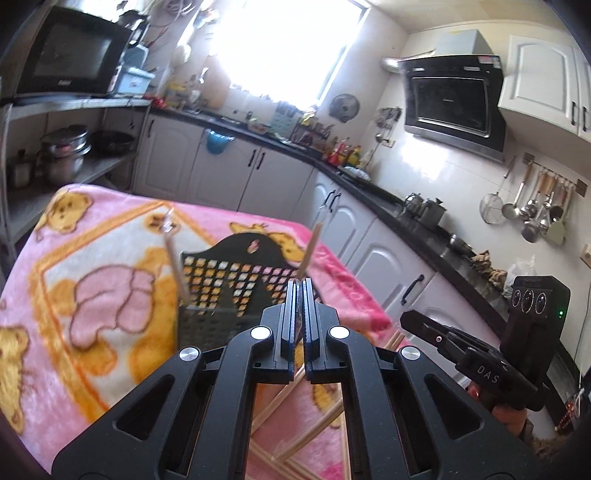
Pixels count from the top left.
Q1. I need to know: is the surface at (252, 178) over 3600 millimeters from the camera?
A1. No.

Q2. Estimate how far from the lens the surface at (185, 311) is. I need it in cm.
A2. The camera is 19.7 centimeters from the surface at (185, 311).

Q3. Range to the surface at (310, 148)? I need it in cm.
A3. I'd say 179.9 centimeters.

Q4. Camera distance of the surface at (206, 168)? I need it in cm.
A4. Roughly 144.0 centimeters.

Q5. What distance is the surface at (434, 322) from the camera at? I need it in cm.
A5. Depth: 16.0 centimeters.

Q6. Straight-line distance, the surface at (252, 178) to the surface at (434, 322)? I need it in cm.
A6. About 154.2 centimeters apart.

